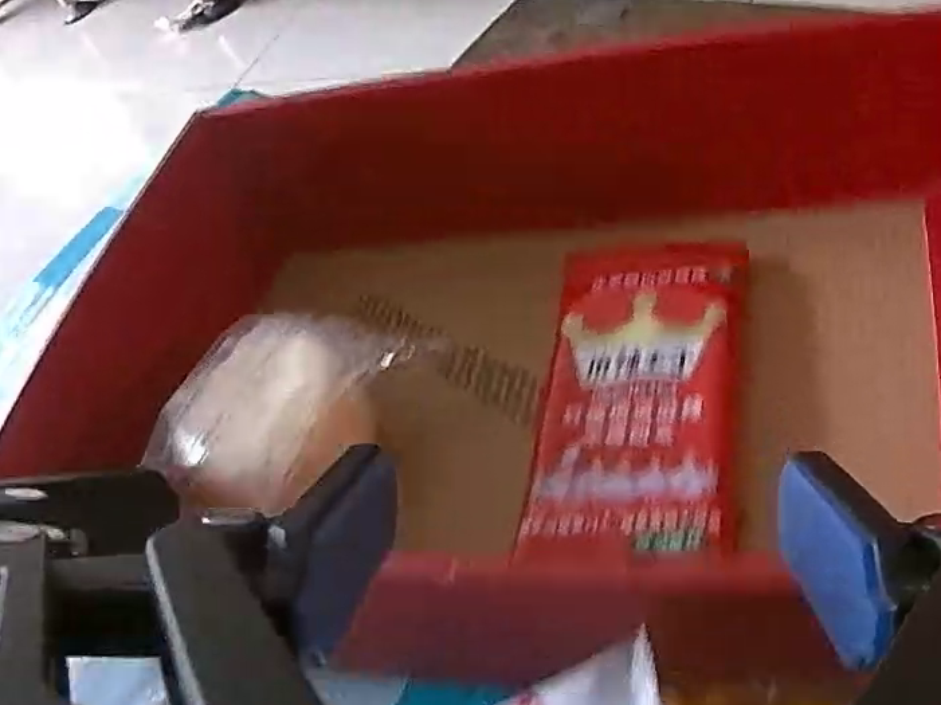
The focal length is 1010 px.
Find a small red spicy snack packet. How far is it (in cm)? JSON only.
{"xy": [630, 470], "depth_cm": 27.1}
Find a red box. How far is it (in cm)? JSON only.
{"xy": [839, 108], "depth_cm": 31.4}
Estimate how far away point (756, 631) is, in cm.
18.6
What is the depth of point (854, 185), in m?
0.331
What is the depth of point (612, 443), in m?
0.279
